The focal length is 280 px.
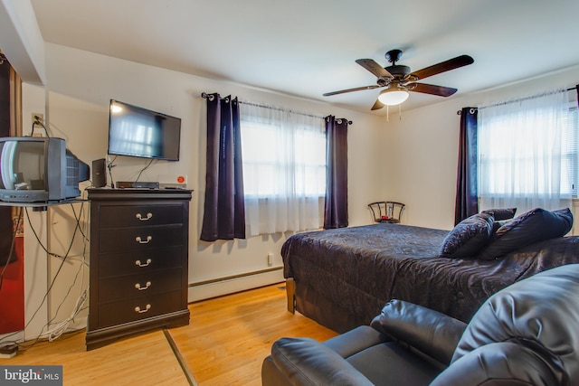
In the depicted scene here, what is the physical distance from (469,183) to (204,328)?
11.3 feet

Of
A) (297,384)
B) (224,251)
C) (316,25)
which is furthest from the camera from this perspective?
(224,251)

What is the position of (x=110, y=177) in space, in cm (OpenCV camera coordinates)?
(-167, -14, 262)

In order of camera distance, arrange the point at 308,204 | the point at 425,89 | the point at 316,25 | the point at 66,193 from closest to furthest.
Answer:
the point at 66,193 < the point at 316,25 < the point at 425,89 < the point at 308,204

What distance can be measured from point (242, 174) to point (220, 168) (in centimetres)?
25

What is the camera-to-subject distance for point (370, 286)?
1.90m

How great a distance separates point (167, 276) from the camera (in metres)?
2.39

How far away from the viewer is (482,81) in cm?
324

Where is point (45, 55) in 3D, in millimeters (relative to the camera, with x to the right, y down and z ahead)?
(-2058, -1161, 2357)

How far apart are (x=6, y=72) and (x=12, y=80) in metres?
0.05

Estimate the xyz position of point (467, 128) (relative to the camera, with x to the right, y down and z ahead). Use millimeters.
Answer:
(2260, -817, 3551)

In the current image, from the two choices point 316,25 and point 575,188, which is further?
point 575,188

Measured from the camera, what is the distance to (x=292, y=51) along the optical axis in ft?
8.39

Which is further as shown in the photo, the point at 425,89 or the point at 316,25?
the point at 425,89

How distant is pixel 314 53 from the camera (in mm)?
2605

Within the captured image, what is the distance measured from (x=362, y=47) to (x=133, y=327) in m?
3.04

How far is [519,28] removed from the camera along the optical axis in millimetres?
2168

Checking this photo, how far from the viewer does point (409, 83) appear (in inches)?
102

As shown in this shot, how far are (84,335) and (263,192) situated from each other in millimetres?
2164

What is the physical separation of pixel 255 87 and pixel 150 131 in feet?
4.53

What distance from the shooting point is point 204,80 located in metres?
3.13

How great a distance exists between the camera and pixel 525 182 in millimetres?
3141

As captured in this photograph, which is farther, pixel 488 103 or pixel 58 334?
pixel 488 103
